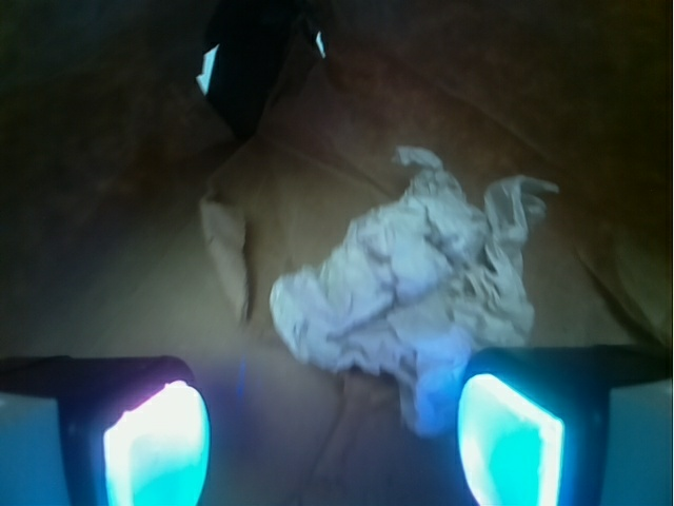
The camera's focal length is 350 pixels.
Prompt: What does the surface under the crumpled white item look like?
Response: It is a dimly lit, brownish surface with creases in it, like brown paper.

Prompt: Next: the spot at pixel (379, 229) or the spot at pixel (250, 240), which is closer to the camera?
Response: the spot at pixel (379, 229)

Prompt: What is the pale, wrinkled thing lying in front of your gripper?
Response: It looks like a crumpled piece of thin white material, such as tissue or a plastic bag.

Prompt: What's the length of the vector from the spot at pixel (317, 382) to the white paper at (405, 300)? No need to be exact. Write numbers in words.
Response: four centimetres

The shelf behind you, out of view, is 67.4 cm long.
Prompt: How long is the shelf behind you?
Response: The shelf behind me is 67.4 cm long.

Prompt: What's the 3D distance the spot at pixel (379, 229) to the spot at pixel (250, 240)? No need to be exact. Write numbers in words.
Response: four centimetres

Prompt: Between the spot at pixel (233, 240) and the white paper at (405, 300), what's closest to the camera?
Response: the white paper at (405, 300)

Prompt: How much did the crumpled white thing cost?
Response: I can't tell from the photo.

